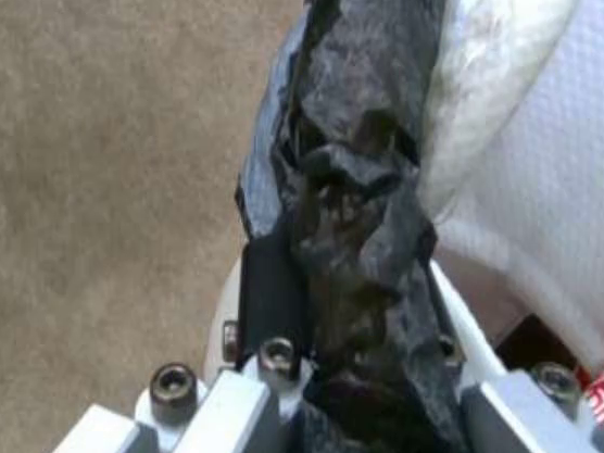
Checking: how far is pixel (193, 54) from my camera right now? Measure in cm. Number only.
55.0
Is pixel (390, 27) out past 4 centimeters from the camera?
Yes.
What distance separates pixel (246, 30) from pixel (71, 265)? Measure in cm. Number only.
26.8
